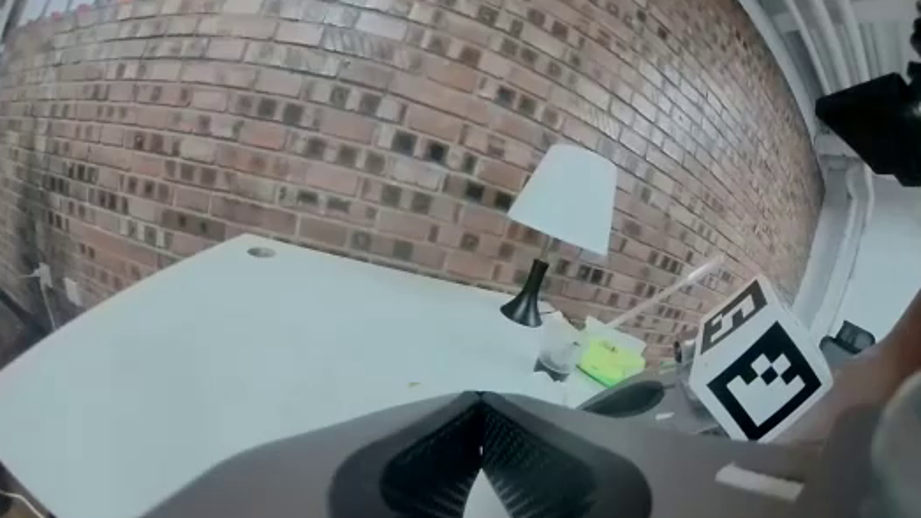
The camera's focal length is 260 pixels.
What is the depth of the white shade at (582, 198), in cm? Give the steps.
True span: about 16.0 cm
Endpoints: (533, 177), (612, 212)
Span in pixels = sqrt((612 - 533)^2 + (212 - 177)^2) = 86 px
Depth = focal length * true span / span in pixels = 260 * 16.0 / 86 = 48.4 cm
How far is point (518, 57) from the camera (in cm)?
54.8
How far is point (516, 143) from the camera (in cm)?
61.2
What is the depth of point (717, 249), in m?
0.949
